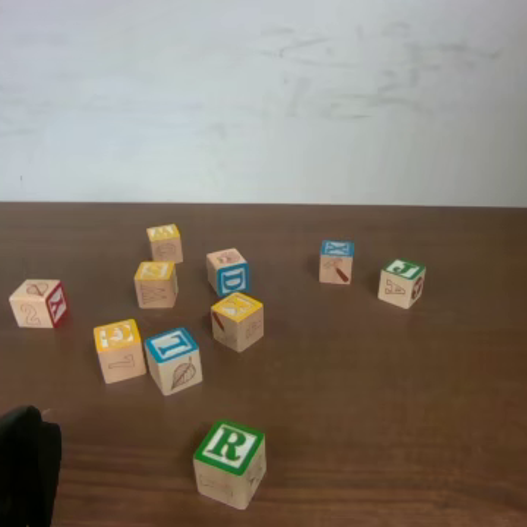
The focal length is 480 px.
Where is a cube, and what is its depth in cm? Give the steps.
Location: (236, 314)
Endpoints: (237, 293), (237, 350)
Size in pixels = 350 - 293 = 57 px
True size ~ 4.5 cm
Distance = focal length * true size / size in pixels = 480 * 4.5 / 57 = 37.9 cm
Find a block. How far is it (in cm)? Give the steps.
Location: (230, 460)
Endpoints: (215, 500), (244, 426)
Size in pixels = sqrt((244 - 215)**2 + (500 - 426)**2) = 79 px
True size ~ 4.2 cm
Distance = focal length * true size / size in pixels = 480 * 4.2 / 79 = 25.5 cm
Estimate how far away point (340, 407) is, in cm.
32.3
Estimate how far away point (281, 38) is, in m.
0.53
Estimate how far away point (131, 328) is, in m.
0.35
